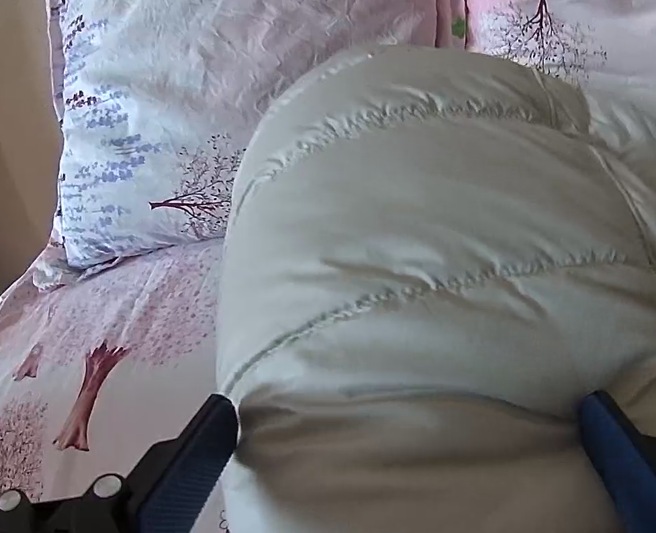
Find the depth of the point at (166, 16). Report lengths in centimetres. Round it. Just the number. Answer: 31
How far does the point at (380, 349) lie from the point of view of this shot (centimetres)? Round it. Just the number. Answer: 11
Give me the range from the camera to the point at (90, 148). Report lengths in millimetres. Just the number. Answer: 356
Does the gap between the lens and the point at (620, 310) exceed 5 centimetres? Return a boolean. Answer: True
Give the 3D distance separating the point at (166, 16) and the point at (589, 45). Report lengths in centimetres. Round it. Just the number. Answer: 40
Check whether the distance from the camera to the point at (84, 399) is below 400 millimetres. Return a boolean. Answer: True
